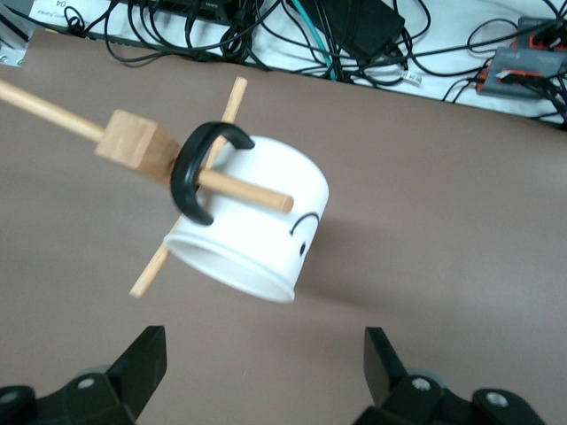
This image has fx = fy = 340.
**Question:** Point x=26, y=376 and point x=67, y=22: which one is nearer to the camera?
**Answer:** Point x=26, y=376.

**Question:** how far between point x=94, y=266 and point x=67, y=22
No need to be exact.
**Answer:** 0.41 metres.

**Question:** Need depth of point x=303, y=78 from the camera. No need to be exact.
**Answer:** 0.54 metres.

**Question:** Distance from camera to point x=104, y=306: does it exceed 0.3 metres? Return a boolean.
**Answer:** True

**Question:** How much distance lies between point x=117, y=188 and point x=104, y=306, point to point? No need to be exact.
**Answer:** 0.18 metres.

